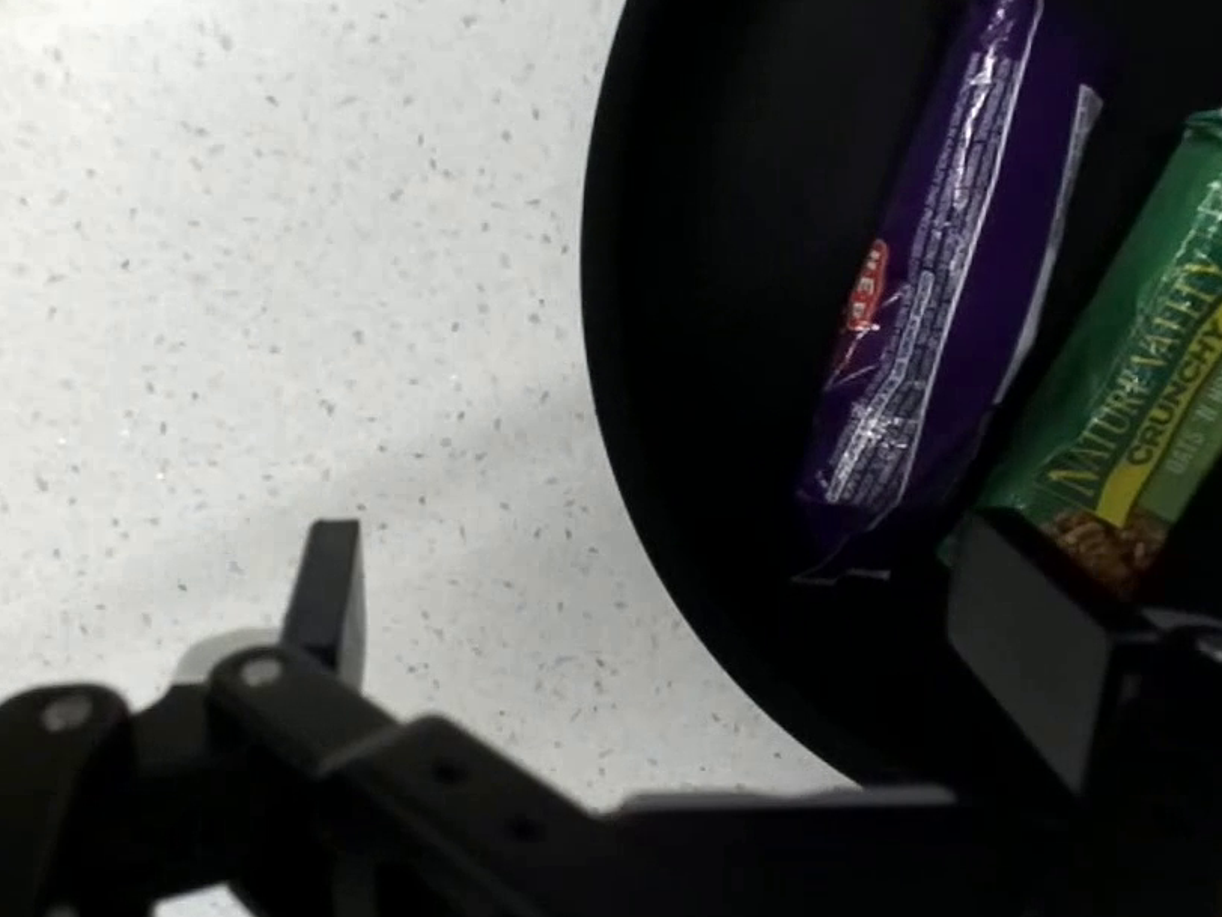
**If the purple wrapped bar at (945, 279) started tipping sideways toward the green granola bar at (1174, 341), which side of the purple wrapped bar at (945, 279), left or right as the camera sees it, would need a brace?
Options: left | right**
right

**From the camera, which is not to the left of the other, the green granola bar at (1174, 341) or the purple wrapped bar at (945, 279)?
Options: the green granola bar | the purple wrapped bar**
the green granola bar

